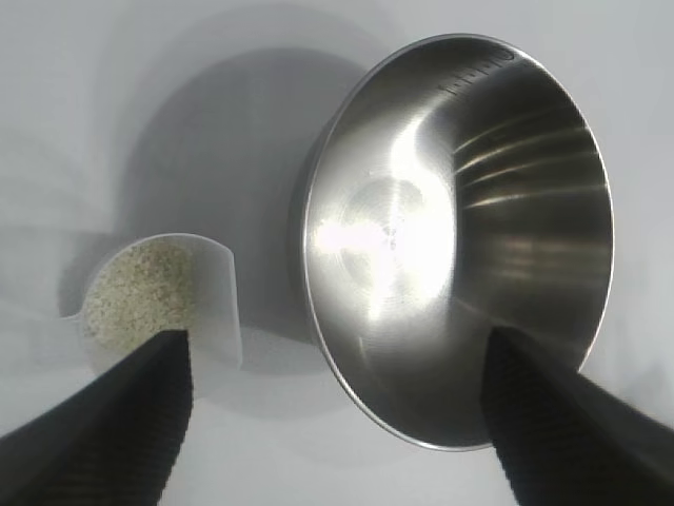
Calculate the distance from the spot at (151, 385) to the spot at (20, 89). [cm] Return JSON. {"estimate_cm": 23.6}
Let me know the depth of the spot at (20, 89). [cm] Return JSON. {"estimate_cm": 27.2}
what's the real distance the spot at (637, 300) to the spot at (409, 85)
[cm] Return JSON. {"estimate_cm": 32.0}
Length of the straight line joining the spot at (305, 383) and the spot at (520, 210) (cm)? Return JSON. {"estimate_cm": 17.5}
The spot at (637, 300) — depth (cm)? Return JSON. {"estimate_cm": 48.4}
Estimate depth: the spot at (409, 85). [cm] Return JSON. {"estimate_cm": 30.2}
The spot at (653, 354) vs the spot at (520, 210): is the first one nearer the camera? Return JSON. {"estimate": false}
